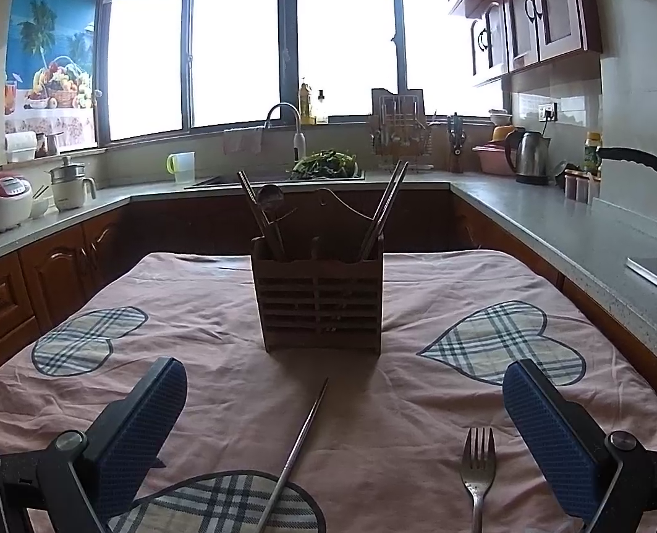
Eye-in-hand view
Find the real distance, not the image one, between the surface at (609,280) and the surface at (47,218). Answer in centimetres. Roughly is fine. 170 centimetres or so.
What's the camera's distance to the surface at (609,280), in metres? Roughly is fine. Its depth is about 0.45 metres.
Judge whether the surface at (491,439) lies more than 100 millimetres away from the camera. yes
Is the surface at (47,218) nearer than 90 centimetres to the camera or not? no
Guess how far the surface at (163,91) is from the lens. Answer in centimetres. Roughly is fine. 211 centimetres or so.
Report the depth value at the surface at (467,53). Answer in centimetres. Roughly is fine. Approximately 176 centimetres.
